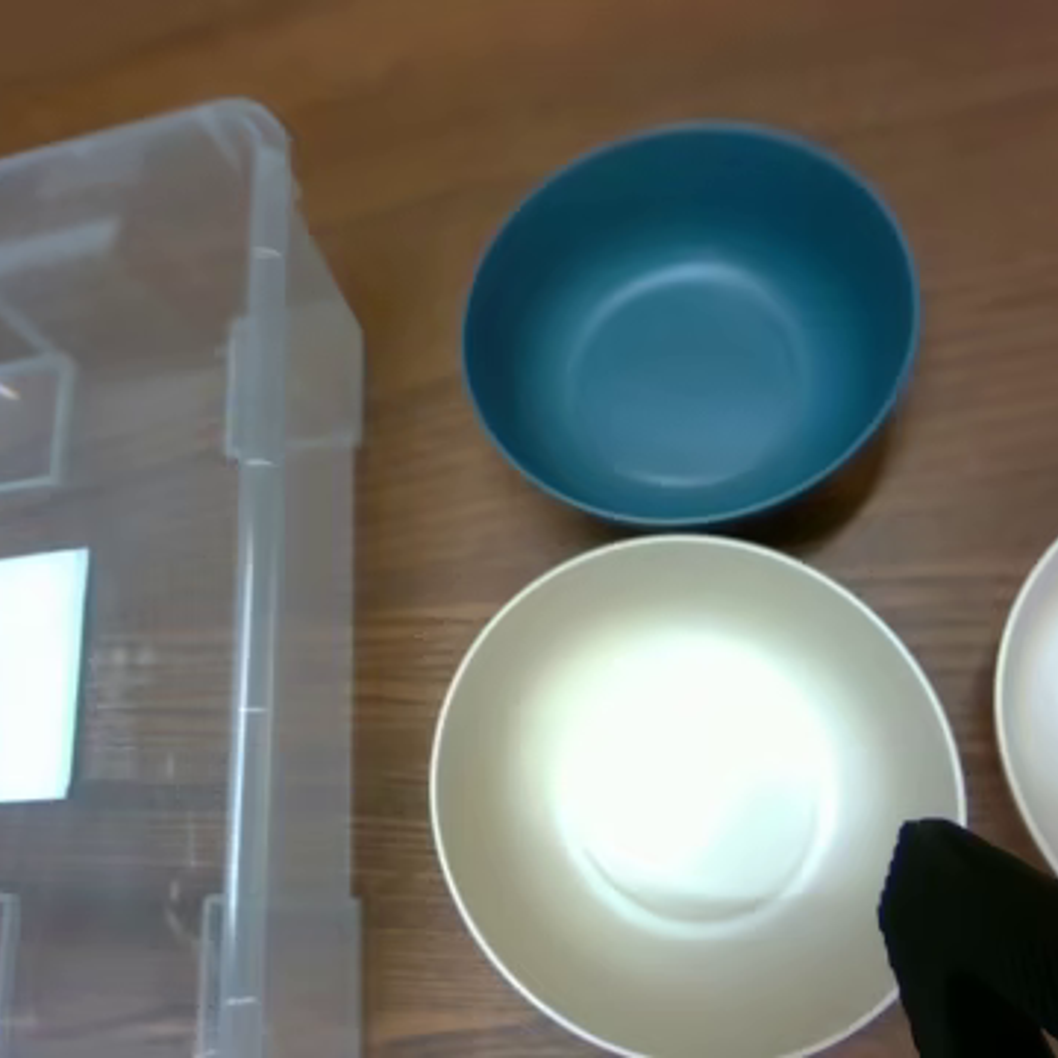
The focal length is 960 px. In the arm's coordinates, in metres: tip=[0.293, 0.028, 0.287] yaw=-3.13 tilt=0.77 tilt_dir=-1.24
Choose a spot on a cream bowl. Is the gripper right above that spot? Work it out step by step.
Cream bowl: at (697, 792)
Where the gripper would land: (641, 834)
Gap right in the image ≈ 0.021 m
Gap up in the image ≈ 0.016 m
Image right, in the arm's axes = (cos(yaw), sin(yaw)) = (cos(-3.13), sin(-3.13)) = (-1.000, -0.012)
Image up, in the arm's axes = (-sin(yaw), cos(yaw)) = (0.012, -1.000)
Move = gap right · image right + gap up · image up = 0.021 · (-1.000, -0.012) + 0.016 · (0.012, -1.000) = (-0.021, -0.016) m
Target = tip + move = (0.293, 0.028) + (-0.021, -0.016) = (0.272, 0.012) m
Length of the move = √((-0.021)² + (-0.016)²) = 0.026 m
Lined up (within 0.02 m)? 0.026 ≥ 0.02, so no
